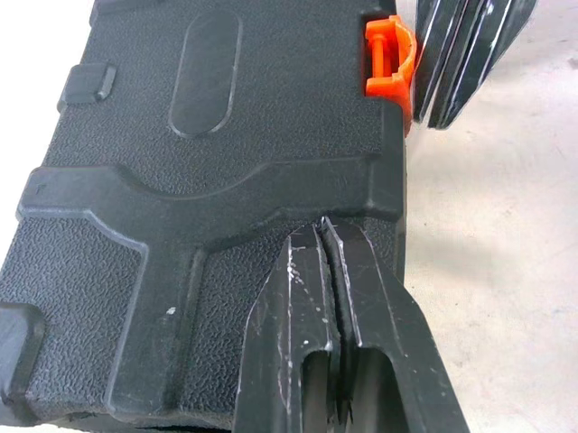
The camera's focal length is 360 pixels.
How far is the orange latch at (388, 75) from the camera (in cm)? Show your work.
Actual size ≈ 1.3 cm
Edge pixels: (371, 75), (412, 75)
Apparent size = 412 - 371 = 41 px
Depth = focal length · actual size / apparent size = 360 · 1.3 / 41 = 11.4 cm
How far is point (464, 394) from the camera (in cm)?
12.5
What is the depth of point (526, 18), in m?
0.108
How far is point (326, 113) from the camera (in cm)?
11.2
